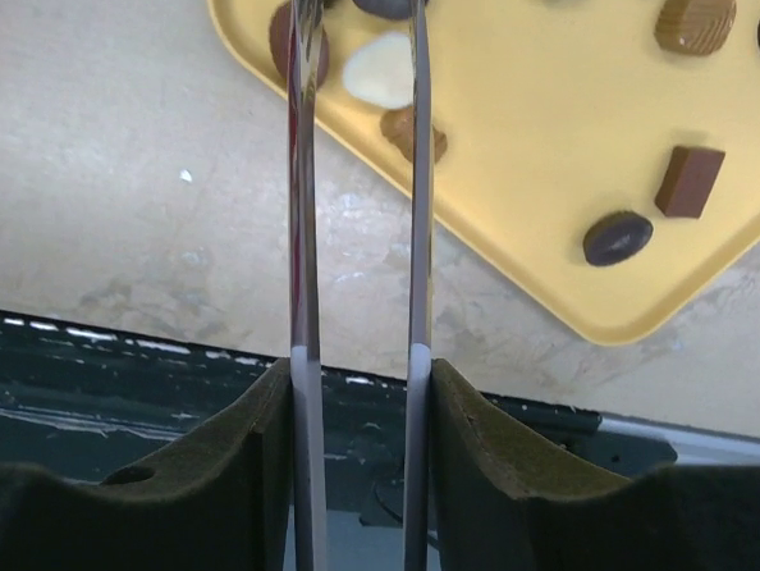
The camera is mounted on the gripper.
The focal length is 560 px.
Carrying the brown square block at pixel x=683, y=193 to the yellow tray at pixel x=567, y=104 means a horizontal move to the left in the frame.
In image terms, the vertical direction the brown square block at pixel x=683, y=193 must move to reach the yellow tray at pixel x=567, y=104 is up.
